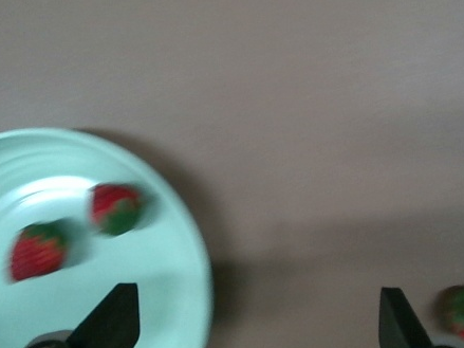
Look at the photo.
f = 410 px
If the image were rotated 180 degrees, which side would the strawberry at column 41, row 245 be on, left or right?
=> Right.
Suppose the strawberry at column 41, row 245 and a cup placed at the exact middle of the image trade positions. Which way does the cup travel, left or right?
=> Left.
